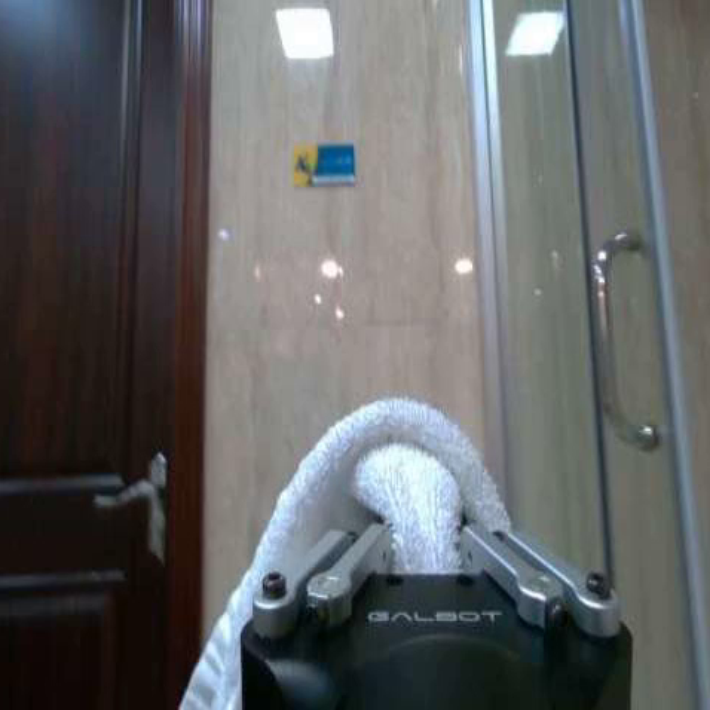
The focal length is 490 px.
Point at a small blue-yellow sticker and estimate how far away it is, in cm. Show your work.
Location: (321, 164)
Opposite edges: (293, 165), (354, 165)
Apparent size = 354 - 293 = 61 px
Physical size ≈ 11.8 cm
Distance = focal length × physical size / apparent size = 490 × 11.8 / 61 = 94.8 cm
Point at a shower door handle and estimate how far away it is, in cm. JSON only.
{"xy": [642, 435], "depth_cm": 45.7}
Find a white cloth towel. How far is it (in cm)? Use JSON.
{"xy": [397, 464], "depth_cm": 18.7}
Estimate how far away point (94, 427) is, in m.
0.955
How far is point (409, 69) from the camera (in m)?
0.975
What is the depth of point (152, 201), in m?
1.006
